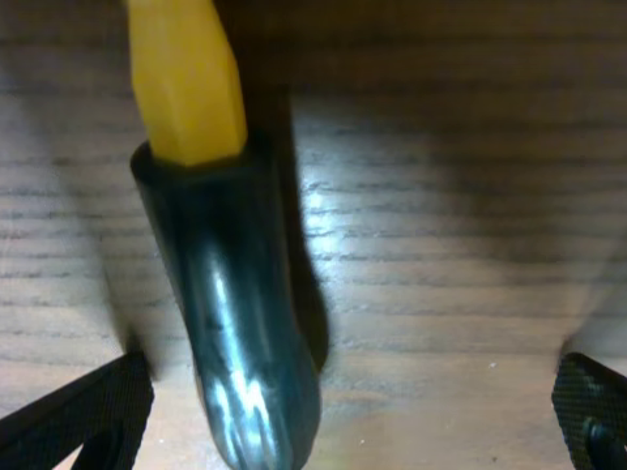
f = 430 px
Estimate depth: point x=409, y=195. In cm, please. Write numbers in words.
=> seven centimetres
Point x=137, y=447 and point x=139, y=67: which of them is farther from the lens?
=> point x=137, y=447
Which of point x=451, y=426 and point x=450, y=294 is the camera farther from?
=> point x=451, y=426
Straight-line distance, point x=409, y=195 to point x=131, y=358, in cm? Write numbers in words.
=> seven centimetres
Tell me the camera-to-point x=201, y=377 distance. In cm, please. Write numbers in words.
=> seven centimetres
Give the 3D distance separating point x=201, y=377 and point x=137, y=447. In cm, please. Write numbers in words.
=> three centimetres
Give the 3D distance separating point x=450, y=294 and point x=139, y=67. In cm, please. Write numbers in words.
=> six centimetres
